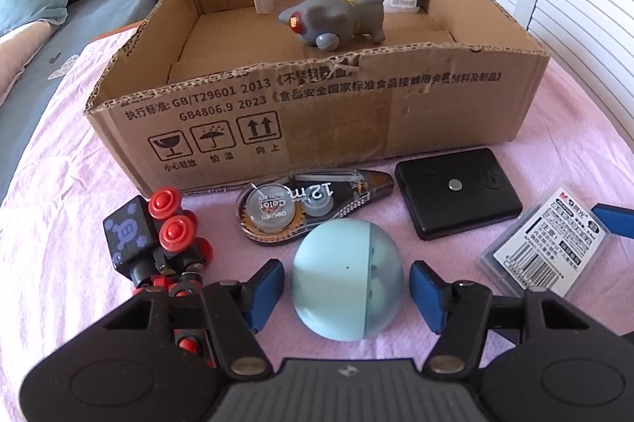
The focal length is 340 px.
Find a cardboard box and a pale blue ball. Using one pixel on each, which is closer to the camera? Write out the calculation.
Cardboard box: at (316, 110), depth ≈ 15.9 cm
Pale blue ball: at (348, 286), depth ≈ 13.1 cm
Compare the depths: 13.1 < 15.9
Closer: pale blue ball
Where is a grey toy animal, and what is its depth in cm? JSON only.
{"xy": [336, 20], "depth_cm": 21.2}
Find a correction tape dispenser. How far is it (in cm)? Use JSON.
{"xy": [307, 207], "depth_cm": 17.7}
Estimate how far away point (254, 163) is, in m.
0.179
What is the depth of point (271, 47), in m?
0.259
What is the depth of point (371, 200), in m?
0.184
